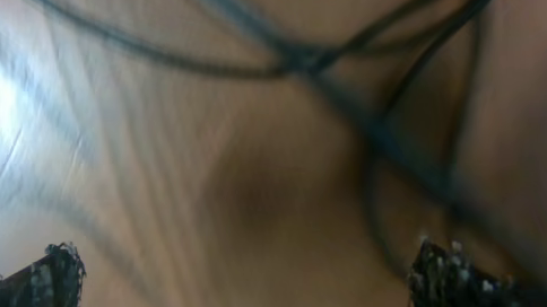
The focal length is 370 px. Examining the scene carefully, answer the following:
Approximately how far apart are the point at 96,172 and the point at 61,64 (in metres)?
0.050

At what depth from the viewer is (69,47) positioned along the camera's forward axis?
150 mm

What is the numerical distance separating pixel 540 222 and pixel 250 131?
183 mm

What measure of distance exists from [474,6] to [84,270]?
0.234m

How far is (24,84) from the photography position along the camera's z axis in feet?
0.483

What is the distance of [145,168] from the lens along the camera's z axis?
0.546 ft

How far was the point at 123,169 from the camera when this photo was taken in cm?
16.4

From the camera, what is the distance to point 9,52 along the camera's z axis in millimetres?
144

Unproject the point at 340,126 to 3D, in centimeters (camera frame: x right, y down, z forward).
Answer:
(3.3, -1.3, 18.8)

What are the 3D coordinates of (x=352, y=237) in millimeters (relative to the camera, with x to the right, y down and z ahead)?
(41, 45, 200)

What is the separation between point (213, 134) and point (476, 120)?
142 mm

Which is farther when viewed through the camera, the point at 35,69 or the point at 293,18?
the point at 293,18

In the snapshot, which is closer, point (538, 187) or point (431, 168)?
point (431, 168)

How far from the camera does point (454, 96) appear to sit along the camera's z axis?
202 mm

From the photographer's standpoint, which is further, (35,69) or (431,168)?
(431,168)

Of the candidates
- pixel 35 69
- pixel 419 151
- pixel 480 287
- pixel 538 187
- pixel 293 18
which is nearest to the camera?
pixel 480 287

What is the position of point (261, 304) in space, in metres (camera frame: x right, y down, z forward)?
(-0.007, 0.079, 0.193)

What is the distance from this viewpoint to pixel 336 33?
0.589ft

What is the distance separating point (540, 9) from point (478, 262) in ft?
0.466

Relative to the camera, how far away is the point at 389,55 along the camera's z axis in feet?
0.618

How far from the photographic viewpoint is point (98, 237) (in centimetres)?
16.6

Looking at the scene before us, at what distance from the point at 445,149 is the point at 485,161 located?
0.026m

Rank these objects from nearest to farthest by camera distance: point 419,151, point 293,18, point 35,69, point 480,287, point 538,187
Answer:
1. point 480,287
2. point 35,69
3. point 293,18
4. point 419,151
5. point 538,187
